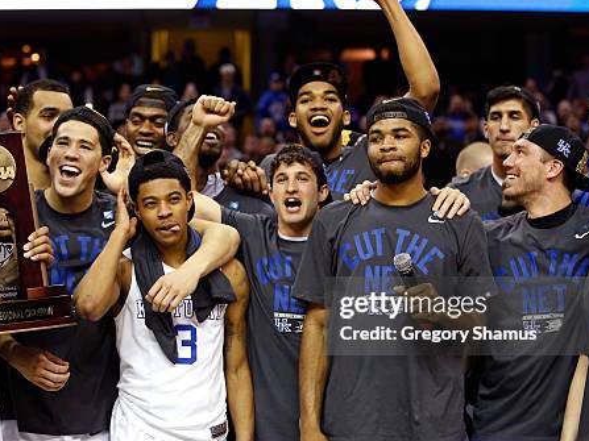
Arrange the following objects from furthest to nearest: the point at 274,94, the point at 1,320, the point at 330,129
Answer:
the point at 274,94 > the point at 330,129 > the point at 1,320

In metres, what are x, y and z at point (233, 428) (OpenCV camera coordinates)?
(-0.27, 0.93, 4.78)

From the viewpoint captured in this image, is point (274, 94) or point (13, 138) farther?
point (274, 94)

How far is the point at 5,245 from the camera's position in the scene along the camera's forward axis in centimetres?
414

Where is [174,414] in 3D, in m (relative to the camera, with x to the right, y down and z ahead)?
(-0.50, 0.80, 4.41)

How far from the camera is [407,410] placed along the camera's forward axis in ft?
14.5

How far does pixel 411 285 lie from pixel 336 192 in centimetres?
106

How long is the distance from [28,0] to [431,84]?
10017mm

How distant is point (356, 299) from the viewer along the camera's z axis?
15.0 ft

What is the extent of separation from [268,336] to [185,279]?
596 mm

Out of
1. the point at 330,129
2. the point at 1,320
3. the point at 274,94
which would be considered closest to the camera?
the point at 1,320

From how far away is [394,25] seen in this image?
527 centimetres

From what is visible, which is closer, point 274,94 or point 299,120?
point 299,120

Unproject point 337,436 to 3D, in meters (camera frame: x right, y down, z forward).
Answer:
(0.18, 0.91, 4.49)

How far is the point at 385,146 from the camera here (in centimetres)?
455

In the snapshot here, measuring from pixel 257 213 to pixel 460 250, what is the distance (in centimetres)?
124

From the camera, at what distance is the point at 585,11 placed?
1453cm

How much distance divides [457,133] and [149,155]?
9772 mm

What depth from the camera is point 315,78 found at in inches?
222

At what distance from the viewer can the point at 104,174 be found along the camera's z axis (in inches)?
207

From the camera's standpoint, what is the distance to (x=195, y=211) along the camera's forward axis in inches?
197

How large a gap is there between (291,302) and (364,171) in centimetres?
100
